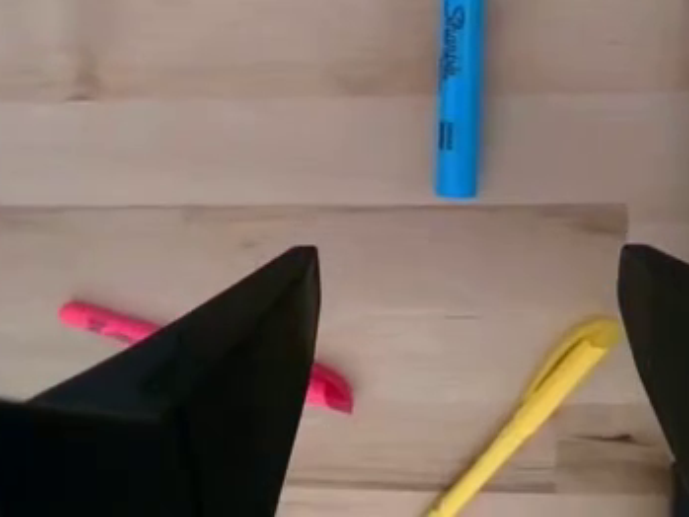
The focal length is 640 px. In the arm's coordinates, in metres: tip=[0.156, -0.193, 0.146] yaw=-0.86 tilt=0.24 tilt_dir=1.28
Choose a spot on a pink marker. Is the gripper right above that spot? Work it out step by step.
Pink marker: pixel (81, 316)
Spot straight below the gripper: (495, 157)
Gap right in the picture ≈ -0.188 m
Gap up in the picture ≈ -0.074 m
Picture right, in the arm's axes = (cos(yaw), sin(yaw)) = (cos(-0.86), sin(-0.86)) = (0.652, -0.758)
Picture up, in the arm's axes = (-sin(yaw), cos(yaw)) = (0.758, 0.652)
Move = gap right * picture right + gap up * picture up = -0.188 * (0.652, -0.758) + (-0.074) * (0.758, 0.652) = (-0.179, 0.094) m
Target = tip + move = (0.156, -0.193) + (-0.179, 0.094) = (-0.023, -0.099) m
Length of the move = sqrt((-0.179)^2 + 0.094^2) = 0.202 m
Lined up (within 0.02 m)? 0.202 >= 0.02, so no
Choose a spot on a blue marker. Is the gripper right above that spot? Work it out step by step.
Blue marker: pixel (459, 135)
Spot straight below the gripper: (495, 157)
Gap right in the picture ≈ -0.013 m
Gap up in the picture ≈ 0.011 m
Picture right, in the arm's axes = (cos(yaw), sin(yaw)) = (cos(-0.86), sin(-0.86)) = (0.652, -0.758)
Picture up, in the arm's axes = (-sin(yaw), cos(yaw)) = (0.758, 0.652)
Move = gap right * picture right + gap up * picture up = -0.013 * (0.652, -0.758) + 0.011 * (0.758, 0.652) = (0.000, 0.017) m
Target = tip + move = (0.156, -0.193) + (0.000, 0.017) = (0.156, -0.176) m
Length of the move = sqrt(0.000^2 + 0.017^2) = 0.017 m
Lined up (within 0.02 m)? 0.017 < 0.02, so yes
